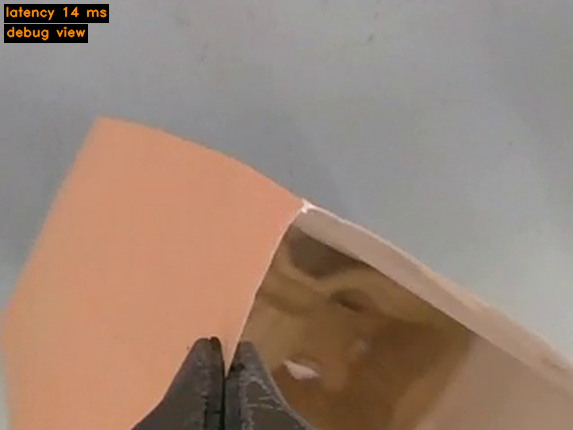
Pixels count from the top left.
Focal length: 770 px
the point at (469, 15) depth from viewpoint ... 0.607 meters
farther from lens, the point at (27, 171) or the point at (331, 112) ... The point at (331, 112)
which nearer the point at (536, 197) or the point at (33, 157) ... The point at (33, 157)
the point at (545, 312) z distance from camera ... 0.527 meters
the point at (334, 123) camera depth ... 0.534 meters
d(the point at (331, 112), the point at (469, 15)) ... 0.152 meters
